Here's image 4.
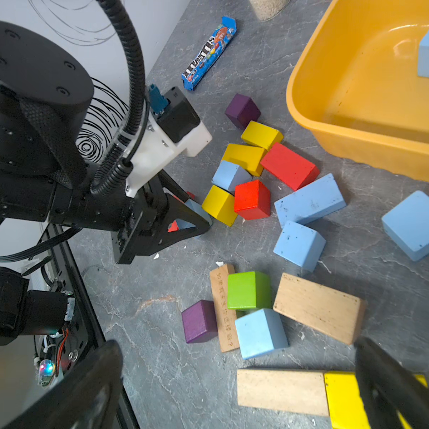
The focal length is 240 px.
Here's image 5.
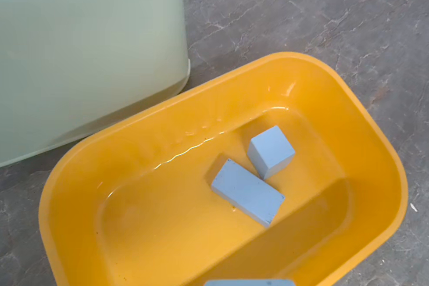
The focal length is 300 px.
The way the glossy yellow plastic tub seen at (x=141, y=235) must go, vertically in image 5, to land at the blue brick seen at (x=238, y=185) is up.
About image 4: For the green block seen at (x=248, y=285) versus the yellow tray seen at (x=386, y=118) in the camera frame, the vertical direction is down.
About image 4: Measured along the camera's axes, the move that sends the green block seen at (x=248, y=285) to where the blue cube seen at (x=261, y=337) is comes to 0.4 inches right, 1.3 inches down and 0.9 inches back.
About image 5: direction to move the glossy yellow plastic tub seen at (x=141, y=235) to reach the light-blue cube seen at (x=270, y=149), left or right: right
